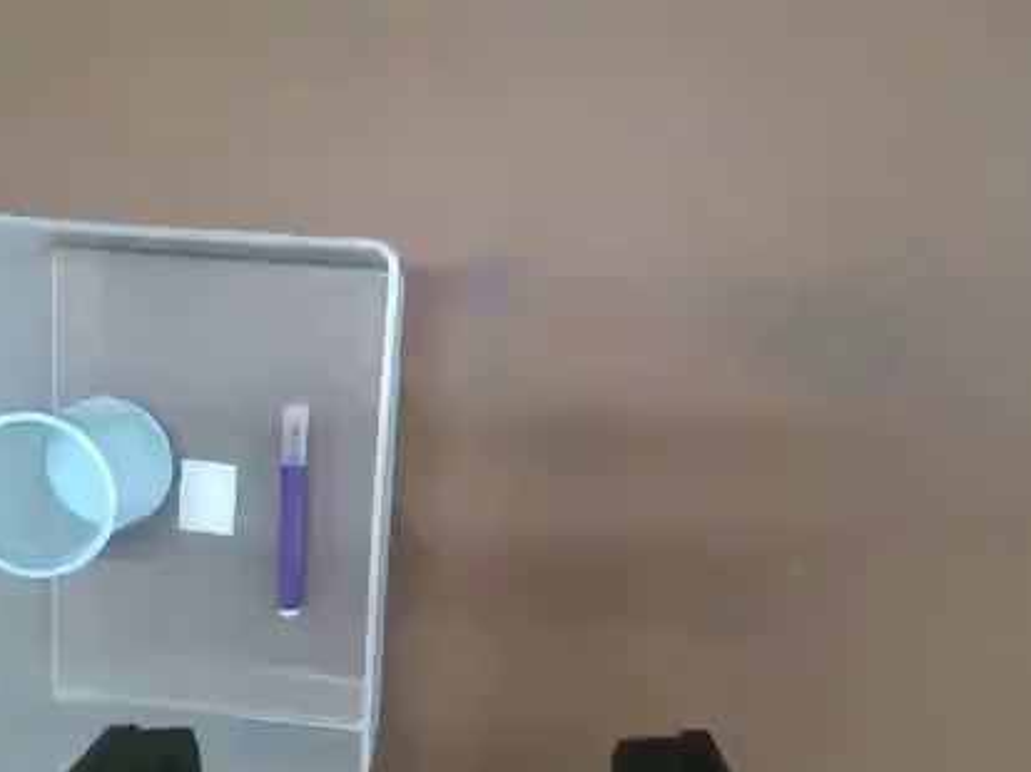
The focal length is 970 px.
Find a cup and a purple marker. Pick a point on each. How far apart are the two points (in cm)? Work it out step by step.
Cup: pixel (46, 484), depth ≈ 60.0 cm
Purple marker: pixel (295, 422), depth ≈ 59.5 cm
Gap in the image plane ≈ 16.2 cm
Depth gap = 60.0 − 59.5 = 0.5 cm
Straight-line distance = √(gap in the image plane² + depth gap²) = √(16.2² + 0.5²) = 16.2 cm
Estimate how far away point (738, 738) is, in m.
0.615
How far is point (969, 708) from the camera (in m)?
0.605
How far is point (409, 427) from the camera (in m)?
0.593
